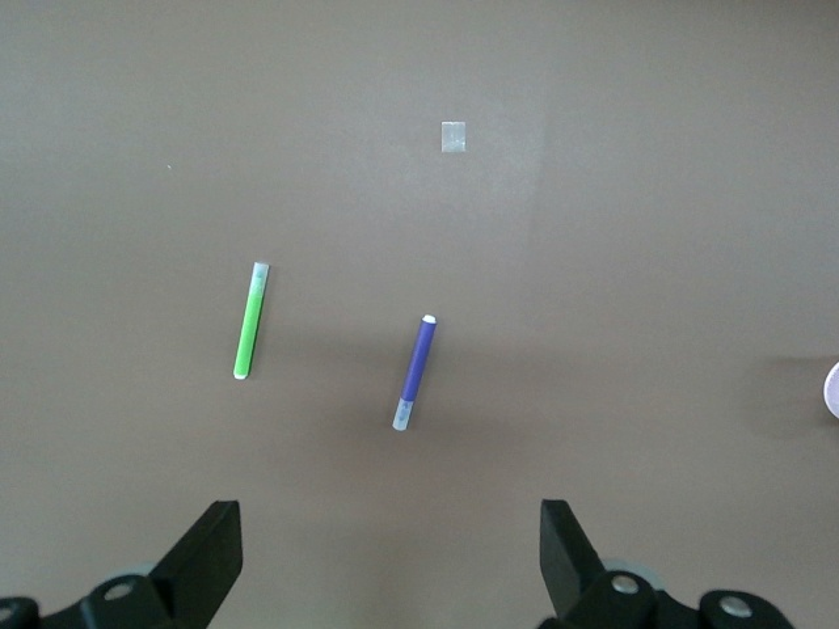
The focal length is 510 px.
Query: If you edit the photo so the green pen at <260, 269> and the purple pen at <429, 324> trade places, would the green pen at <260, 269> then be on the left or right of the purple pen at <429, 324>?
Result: right
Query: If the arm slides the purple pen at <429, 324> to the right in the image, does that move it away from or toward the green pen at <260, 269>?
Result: away from
